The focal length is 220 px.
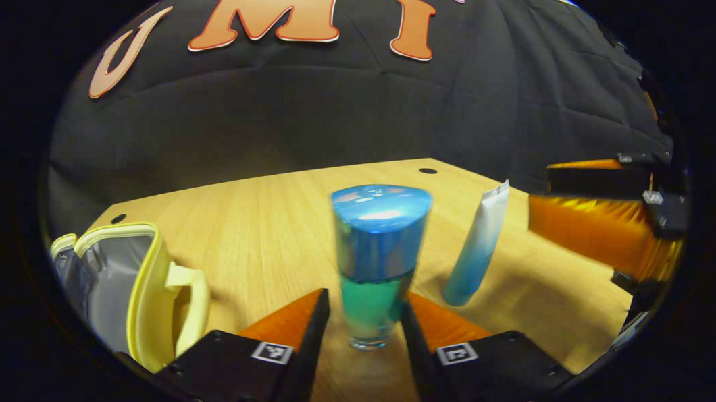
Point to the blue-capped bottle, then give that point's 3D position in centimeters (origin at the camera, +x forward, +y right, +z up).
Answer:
(376, 260), at (8.4, 0.7, -2.7)

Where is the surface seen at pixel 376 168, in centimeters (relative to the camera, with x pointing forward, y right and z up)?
(57.5, 5.0, 9.9)

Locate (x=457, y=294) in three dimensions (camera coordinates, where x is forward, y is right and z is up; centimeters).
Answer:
(16.6, 9.2, -9.9)

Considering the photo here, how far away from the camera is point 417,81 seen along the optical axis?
527 mm

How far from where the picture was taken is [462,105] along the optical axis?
645mm

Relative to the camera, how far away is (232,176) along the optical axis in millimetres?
478

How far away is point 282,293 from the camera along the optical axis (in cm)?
18.5

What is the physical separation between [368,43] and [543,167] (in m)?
0.666

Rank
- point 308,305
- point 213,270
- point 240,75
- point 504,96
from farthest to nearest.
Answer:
point 504,96, point 240,75, point 213,270, point 308,305

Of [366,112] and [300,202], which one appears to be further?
[366,112]

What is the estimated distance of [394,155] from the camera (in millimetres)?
654

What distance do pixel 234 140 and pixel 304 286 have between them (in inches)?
16.77

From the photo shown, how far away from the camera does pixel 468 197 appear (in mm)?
398

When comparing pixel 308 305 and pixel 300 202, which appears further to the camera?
pixel 300 202

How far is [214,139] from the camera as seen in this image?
407 mm

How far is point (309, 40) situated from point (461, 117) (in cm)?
59.9

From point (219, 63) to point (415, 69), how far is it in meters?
0.529

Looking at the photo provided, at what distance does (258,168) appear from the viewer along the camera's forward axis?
0.500 metres
